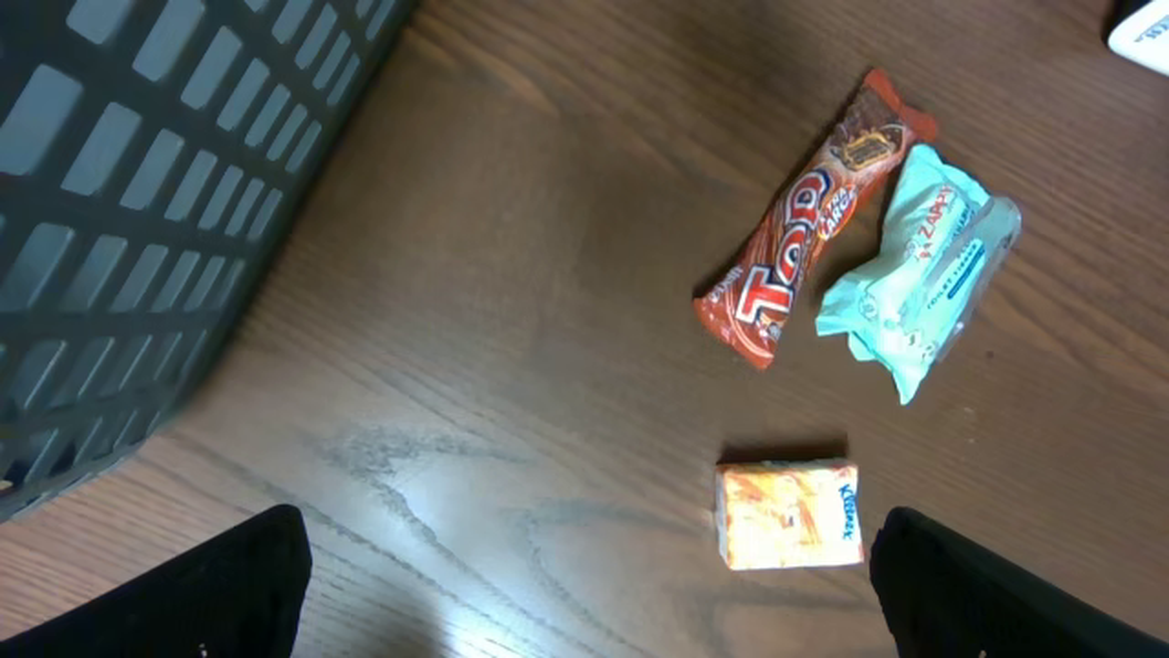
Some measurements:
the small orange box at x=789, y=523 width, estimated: 7.1 centimetres
